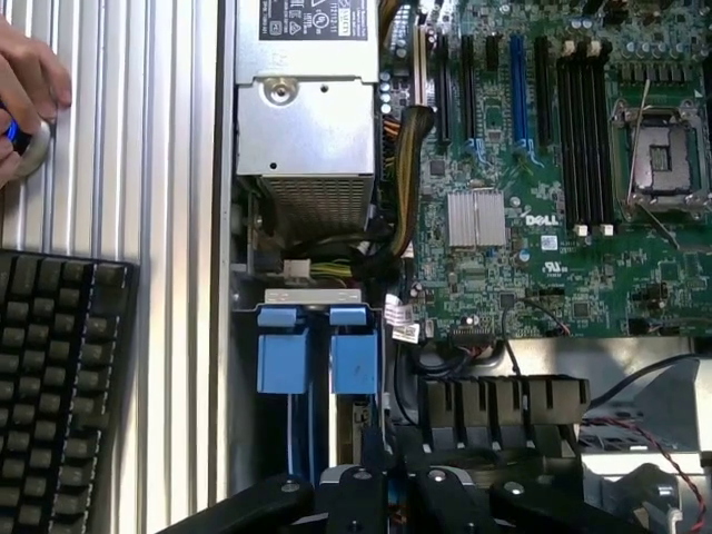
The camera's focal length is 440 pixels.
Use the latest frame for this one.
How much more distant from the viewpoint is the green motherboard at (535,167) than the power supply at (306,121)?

0.148 metres.

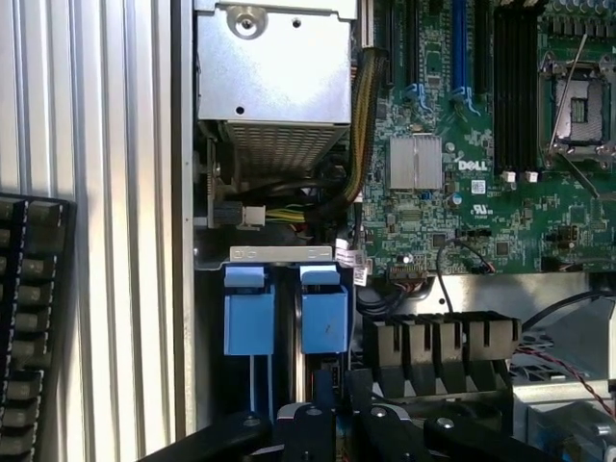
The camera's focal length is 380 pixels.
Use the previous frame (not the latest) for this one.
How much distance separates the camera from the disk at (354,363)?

0.197 metres.

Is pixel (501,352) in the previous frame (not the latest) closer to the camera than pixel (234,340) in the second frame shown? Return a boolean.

False

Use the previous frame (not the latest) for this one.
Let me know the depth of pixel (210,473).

0.344 metres.

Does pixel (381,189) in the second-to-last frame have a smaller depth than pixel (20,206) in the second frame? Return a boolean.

False

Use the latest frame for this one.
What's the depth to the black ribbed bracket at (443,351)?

0.238 metres.

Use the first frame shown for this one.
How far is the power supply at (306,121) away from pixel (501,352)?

0.239 metres.

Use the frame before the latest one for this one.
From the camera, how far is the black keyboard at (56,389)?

0.312 metres.

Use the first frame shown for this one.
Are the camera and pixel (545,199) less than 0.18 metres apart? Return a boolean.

False

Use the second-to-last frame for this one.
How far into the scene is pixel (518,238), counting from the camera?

0.340 metres.

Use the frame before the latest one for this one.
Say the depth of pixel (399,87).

0.347 metres.

